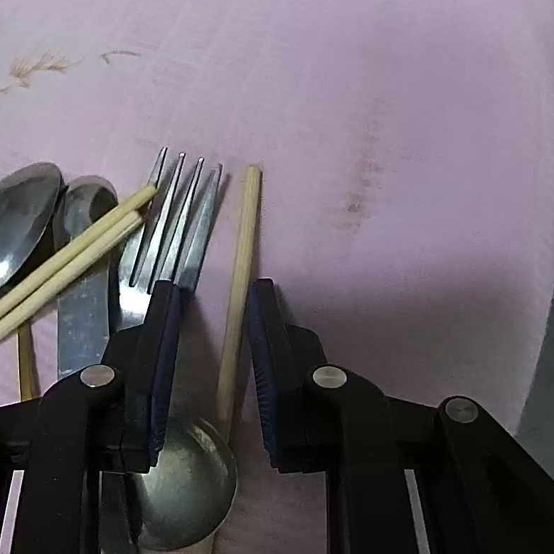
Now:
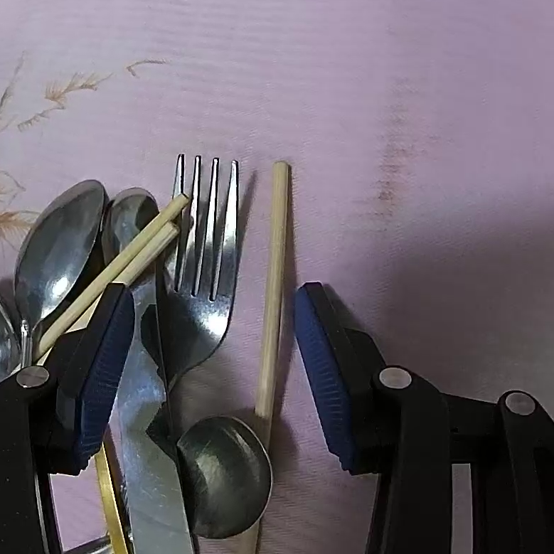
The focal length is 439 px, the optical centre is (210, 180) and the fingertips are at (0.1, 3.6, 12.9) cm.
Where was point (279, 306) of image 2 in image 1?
[243, 307]
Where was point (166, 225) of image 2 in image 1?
[130, 214]
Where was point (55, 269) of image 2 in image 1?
out of view
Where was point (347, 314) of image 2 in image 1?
[289, 311]
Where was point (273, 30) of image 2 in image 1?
[254, 38]
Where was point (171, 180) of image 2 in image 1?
[144, 169]
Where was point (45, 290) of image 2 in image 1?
out of view
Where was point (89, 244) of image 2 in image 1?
[40, 228]
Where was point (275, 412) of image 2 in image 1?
[235, 415]
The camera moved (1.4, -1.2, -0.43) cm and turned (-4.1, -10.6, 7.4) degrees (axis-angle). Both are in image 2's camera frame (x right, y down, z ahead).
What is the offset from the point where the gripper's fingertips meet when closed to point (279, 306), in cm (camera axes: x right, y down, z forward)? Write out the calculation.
Match in image 1: (243, 307)
Lens distortion: small
Corrected for the turn = (243, 307) rotated by (4.1, 10.6, -7.4) degrees = (340, 267)
Shift in x = 340 - 279 = 61 px
Pixels from centre = 340 - 210 = 130 px
Depth = (focal length * move right - pixels from centre * move ahead) / shift = (439 * 1.4 - 130 * (-0.43)) / 61 = (614.6 - (-55.9)) / 61 = 670.5 / 61 = 11.0 cm
Right of the camera ~ 1.8 cm
Down from the camera ~ 3.3 cm
Offset = (right, down, depth) - fingertips = (1.8, 3.3, 11.0) - (0.1, 3.6, 12.9) = (1.7, -0.3, -1.9) cm
Would closing now pinch that exact spot? yes
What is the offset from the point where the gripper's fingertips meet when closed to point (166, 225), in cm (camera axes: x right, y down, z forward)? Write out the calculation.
Match in image 1: (130, 214)
Lens distortion: small
Corrected for the turn = (130, 214) rotated by (4.1, 10.6, -7.4) degrees = (215, 187)
Shift in x = 215 - 166 = 49 px
Pixels from centre = 215 - 210 = 5 px
Depth = (focal length * move right - pixels from centre * move ahead) / shift = (439 * 1.4 - 5 * (-0.43)) / 49 = (614.6 - (-2.15)) / 49 = 616.75 / 49 = 12.6 cm
Right of the camera = (x - centre x) * depth / focal length = (166 - 210) * 12.6 / 439 = -1.3 cm
Down from the camera = (y - centre y) * depth / focal length = (225 - 180) * 12.6 / 439 = 1.3 cm
Offset = (right, down, depth) - fingertips = (-1.3, 1.3, 12.6) - (0.1, 3.6, 12.9) = (-1.4, -2.3, -0.3) cm
Would closing now pinch that exact spot? no
